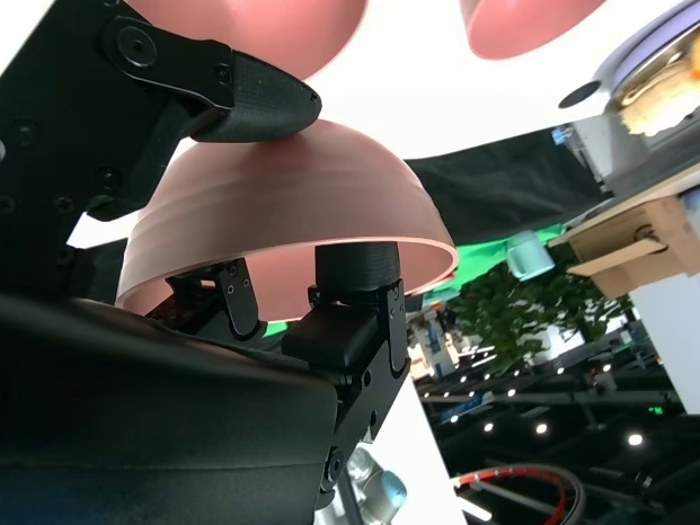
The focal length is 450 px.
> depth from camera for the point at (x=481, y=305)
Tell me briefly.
4.017m or so.
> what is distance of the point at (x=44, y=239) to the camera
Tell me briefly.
It's about 0.063m away.
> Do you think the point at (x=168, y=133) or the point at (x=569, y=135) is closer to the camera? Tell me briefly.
It looks like the point at (x=168, y=133) is nearer.
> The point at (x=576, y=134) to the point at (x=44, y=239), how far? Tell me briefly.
It's about 1.117m.
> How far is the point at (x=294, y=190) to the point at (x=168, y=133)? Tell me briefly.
About 0.039m.
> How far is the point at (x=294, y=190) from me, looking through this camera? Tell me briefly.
It's roughly 0.112m from the lens.
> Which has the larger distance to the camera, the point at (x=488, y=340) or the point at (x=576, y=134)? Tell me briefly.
That would be the point at (x=488, y=340).
